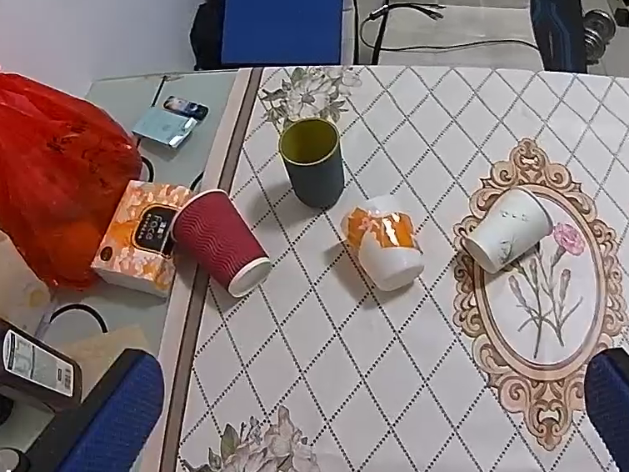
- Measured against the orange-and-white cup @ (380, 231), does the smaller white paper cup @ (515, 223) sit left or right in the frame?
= right
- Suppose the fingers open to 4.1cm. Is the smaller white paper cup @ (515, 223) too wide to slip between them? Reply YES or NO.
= YES
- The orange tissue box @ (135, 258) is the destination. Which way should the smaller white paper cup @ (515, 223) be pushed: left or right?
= left
